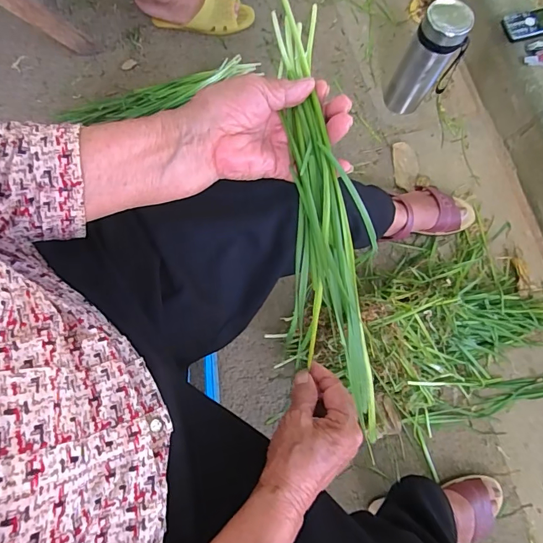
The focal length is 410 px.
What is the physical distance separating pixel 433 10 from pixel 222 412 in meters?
0.785

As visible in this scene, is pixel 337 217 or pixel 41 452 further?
pixel 337 217

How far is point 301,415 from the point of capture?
1.175 ft

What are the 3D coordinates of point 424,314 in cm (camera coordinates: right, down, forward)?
(27.9, 7.7, 75.5)

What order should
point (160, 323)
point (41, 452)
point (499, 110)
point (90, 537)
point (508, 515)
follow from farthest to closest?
1. point (499, 110)
2. point (508, 515)
3. point (160, 323)
4. point (90, 537)
5. point (41, 452)

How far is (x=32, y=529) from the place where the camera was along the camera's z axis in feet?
0.692

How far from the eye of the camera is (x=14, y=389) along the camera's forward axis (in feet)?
0.742

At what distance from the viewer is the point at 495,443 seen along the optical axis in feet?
2.579

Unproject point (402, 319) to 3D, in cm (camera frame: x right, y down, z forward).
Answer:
(23.0, 8.4, 72.6)

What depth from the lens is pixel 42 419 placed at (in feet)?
0.753

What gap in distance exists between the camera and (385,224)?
29.27 inches

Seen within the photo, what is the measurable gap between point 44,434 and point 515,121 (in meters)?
1.006

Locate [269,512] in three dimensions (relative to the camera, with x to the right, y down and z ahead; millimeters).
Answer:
(-2, 179, 310)

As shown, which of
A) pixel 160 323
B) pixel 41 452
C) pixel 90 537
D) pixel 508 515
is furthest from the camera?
pixel 508 515

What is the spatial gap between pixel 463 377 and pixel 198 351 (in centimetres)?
57.7

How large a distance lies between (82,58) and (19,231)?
0.805m

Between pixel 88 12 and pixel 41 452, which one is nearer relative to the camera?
pixel 41 452

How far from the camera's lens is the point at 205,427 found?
0.391 meters

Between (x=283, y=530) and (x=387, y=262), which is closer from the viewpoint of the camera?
(x=283, y=530)

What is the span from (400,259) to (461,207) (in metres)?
0.154

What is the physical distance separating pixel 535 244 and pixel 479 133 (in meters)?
0.276

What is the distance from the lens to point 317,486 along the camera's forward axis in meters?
0.334

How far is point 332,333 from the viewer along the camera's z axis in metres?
0.730
